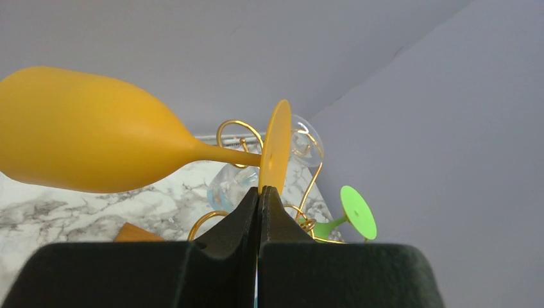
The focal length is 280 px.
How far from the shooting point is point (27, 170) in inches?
4.73

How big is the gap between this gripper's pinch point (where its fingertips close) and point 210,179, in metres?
0.513

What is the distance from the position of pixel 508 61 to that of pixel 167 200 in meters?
0.790

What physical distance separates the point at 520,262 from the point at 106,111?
2.853ft

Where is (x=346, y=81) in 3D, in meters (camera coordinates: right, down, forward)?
(0.201, -0.213, 0.777)

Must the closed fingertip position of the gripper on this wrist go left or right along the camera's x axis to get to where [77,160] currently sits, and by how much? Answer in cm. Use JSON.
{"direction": "left", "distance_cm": 7.9}

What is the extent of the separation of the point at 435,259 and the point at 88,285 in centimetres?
90.0

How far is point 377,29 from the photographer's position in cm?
57.7

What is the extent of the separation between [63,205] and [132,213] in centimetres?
10.3

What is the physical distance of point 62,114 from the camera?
0.383 ft

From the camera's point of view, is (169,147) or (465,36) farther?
(465,36)

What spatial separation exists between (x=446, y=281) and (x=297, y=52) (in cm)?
71.5

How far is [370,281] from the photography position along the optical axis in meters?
0.030

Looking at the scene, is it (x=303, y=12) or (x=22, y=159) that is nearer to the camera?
(x=22, y=159)

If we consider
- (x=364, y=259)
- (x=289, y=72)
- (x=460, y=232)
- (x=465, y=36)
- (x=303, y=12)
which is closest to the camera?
(x=364, y=259)

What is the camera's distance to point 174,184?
575 mm

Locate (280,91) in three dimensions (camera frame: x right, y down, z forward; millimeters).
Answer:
(13, -156, 656)

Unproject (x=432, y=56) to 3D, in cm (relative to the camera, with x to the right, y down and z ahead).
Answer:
(40.2, -25.8, 70.1)

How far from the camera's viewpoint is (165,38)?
364 millimetres

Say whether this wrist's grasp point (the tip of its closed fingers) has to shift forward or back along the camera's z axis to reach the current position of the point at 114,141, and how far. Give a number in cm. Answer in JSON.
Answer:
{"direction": "back", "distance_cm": 2.7}

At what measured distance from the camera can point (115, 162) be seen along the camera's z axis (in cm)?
12.5

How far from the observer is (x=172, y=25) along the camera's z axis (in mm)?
349

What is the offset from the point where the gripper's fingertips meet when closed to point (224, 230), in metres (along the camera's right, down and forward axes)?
(-0.008, 0.004, -0.064)

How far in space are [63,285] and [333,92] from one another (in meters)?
0.833

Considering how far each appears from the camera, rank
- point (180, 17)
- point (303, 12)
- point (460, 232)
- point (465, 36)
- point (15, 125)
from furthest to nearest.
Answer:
1. point (460, 232)
2. point (465, 36)
3. point (303, 12)
4. point (180, 17)
5. point (15, 125)

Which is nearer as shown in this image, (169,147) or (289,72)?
(169,147)

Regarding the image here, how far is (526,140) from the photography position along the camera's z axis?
1.983 feet
